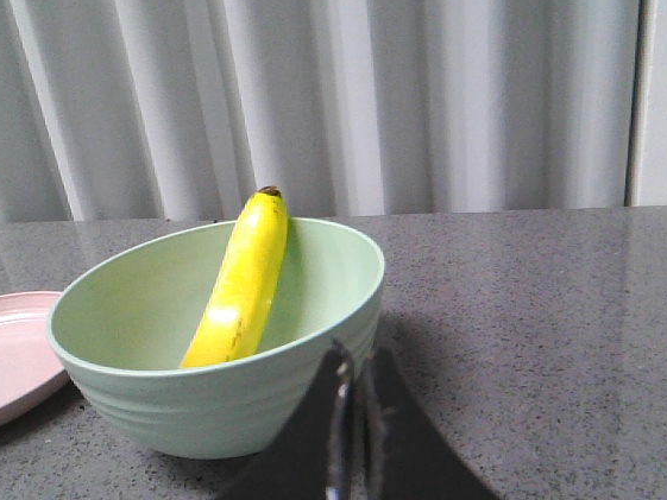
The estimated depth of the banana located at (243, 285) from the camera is 39 centimeters.
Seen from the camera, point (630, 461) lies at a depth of 31 centimeters.
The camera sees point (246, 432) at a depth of 30 centimeters.
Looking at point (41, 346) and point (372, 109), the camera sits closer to point (41, 346).
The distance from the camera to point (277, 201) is 42 centimeters.
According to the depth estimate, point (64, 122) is 76 centimeters from the camera.
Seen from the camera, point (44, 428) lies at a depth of 40 centimeters.
